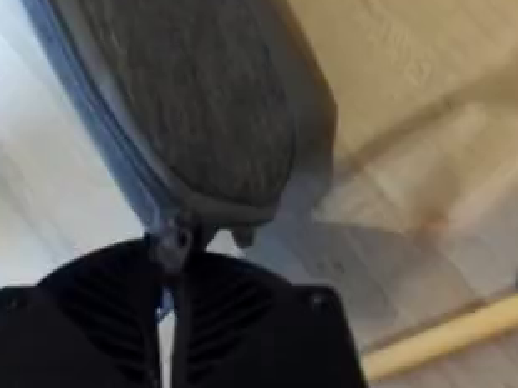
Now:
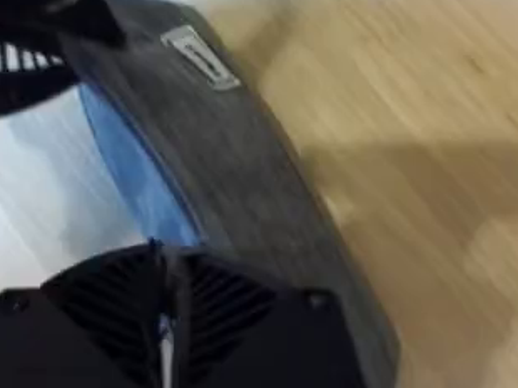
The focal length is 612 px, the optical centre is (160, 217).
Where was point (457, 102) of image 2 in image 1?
out of view
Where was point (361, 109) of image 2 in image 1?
out of view
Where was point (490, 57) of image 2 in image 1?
out of view
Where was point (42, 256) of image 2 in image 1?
out of view
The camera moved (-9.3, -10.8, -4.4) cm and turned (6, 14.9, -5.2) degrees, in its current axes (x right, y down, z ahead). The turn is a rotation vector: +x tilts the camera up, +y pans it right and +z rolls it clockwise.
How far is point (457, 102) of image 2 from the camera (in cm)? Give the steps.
In image 1: out of view, so can't triangulate
Estimated depth ≈ 29.0 cm
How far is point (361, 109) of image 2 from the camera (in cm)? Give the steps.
In image 1: out of view, so can't triangulate
Estimated depth ≈ 30.2 cm
